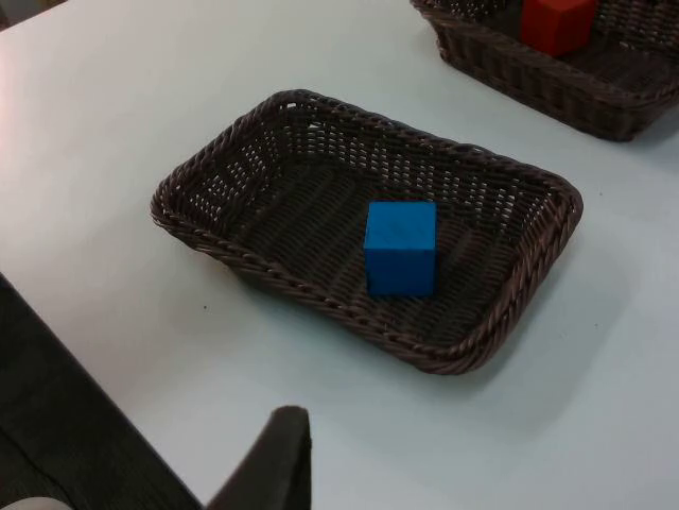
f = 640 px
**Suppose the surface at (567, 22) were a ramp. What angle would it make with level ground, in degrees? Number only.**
90

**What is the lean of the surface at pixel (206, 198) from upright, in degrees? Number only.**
25

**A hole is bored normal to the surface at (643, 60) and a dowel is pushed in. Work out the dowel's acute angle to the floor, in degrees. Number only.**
89

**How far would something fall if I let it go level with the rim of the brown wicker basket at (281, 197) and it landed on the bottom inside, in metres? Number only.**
0.054

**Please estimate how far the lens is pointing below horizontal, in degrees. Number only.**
47

